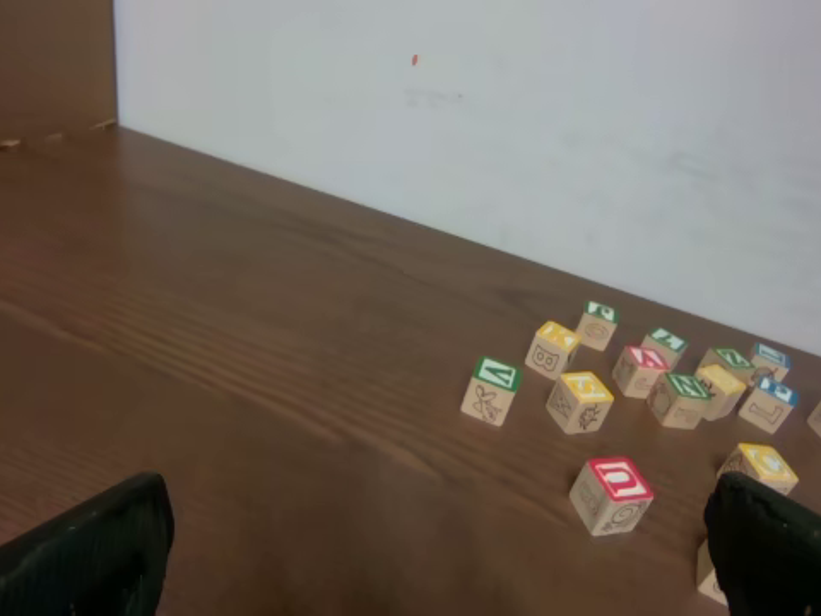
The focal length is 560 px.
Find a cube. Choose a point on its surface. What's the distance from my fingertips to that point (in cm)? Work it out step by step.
Where the fingertips would meet: pixel (430, 505), depth ≈ 9.5 cm
Cube: pixel (611, 497), depth ≈ 29.9 cm
Ahead = object depth - fingertip depth = 29.9 - 9.5 = 20.4 cm
Right of the fingertips ≈ 9.6 cm
Down from the fingertips ≈ 6.8 cm
Straight-line distance = √(ahead² + right² + down²) = √(20.4² + 9.6² + 6.8²) = 23.5 cm
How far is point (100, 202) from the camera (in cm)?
49.9
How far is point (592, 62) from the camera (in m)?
0.522
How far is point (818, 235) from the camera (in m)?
0.540
